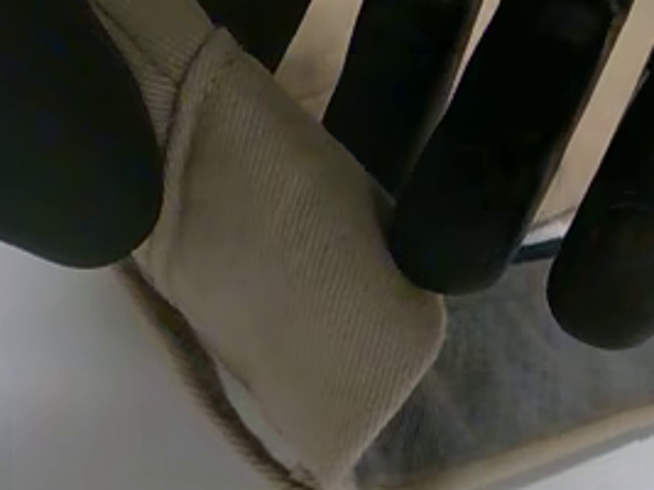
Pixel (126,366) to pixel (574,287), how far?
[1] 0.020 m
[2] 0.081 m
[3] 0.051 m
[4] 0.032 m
2
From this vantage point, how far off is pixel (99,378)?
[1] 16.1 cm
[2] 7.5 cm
1
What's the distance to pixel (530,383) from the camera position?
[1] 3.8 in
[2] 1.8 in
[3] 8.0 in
3
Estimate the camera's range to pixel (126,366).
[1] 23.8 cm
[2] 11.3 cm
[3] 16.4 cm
3
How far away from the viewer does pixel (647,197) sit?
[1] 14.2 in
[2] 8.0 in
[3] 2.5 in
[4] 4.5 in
4
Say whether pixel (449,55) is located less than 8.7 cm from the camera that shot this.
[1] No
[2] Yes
1
